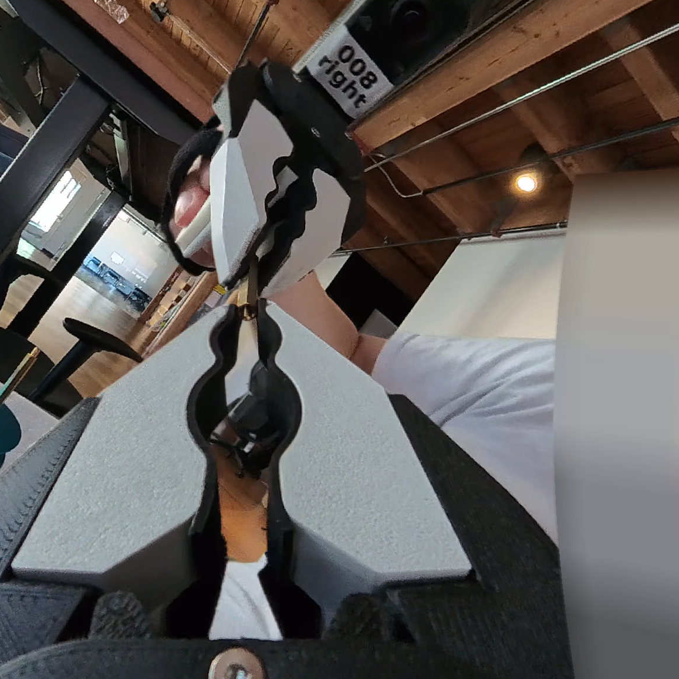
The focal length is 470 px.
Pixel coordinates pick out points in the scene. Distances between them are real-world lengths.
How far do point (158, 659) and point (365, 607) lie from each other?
26 mm

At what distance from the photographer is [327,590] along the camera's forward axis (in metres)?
0.07

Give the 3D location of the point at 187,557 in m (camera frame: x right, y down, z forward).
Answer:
(-0.023, 0.033, 0.067)

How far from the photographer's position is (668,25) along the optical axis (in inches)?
89.94

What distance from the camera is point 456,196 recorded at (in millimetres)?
4426

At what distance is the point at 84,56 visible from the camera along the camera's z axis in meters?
0.70

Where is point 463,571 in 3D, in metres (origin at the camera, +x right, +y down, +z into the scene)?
(0.016, 0.032, 0.068)

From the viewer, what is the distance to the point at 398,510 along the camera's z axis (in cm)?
7.5

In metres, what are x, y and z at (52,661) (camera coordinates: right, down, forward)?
(-0.031, 0.035, 0.046)

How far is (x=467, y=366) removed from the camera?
16.74 inches

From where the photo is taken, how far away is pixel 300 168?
23.3cm

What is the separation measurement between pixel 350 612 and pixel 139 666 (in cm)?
2.6

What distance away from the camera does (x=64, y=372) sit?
41.47 inches

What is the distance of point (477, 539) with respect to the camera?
0.238 feet
